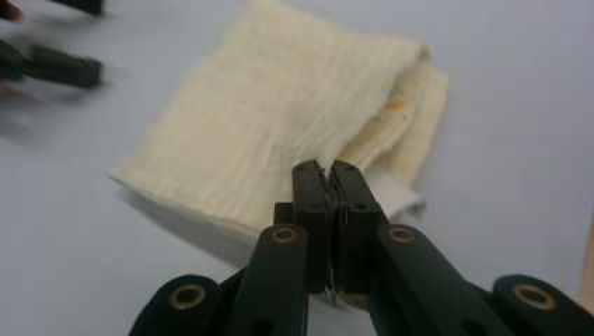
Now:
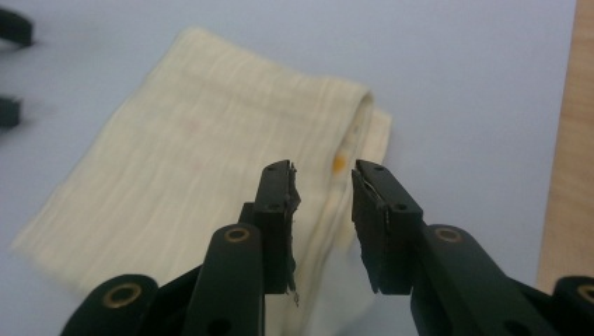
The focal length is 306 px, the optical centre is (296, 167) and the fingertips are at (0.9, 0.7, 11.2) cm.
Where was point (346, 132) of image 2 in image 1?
[404, 83]
